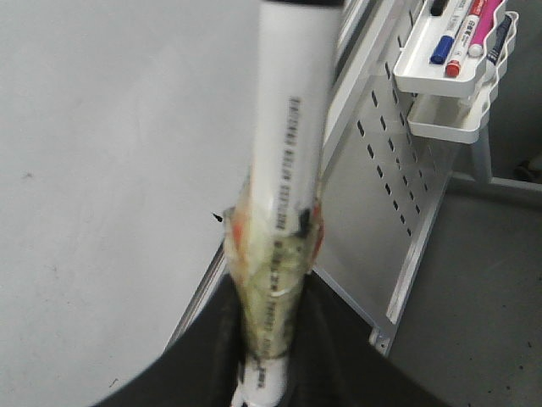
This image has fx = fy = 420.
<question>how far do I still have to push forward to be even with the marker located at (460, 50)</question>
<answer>It's 38.5 centimetres.</answer>
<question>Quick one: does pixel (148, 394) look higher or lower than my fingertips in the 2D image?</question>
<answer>Pixel (148, 394) is lower in the 2D image.</answer>
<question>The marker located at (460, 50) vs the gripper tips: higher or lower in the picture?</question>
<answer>In the picture, the marker located at (460, 50) appears higher than the gripper tips.</answer>
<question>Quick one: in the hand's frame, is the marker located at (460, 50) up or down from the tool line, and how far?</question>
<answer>You'd move 5.0 centimetres up.</answer>
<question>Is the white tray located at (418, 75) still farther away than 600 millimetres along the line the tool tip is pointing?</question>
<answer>No</answer>
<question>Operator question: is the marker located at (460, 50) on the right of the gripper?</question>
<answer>Yes</answer>
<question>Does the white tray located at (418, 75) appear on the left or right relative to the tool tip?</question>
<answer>Right, as far as I can tell.</answer>
